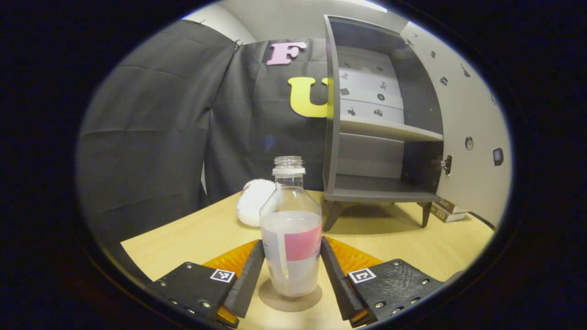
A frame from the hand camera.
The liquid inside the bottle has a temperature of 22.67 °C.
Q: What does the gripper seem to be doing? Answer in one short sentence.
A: It seems to be grasping or about to grasp a clear bottle.
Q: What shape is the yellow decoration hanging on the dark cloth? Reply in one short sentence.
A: It is shaped like the letter U.
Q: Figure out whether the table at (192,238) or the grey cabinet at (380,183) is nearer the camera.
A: table
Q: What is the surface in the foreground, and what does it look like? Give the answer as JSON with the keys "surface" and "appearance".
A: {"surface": "table", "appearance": "light wood"}
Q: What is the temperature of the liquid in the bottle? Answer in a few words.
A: 22.67 °C
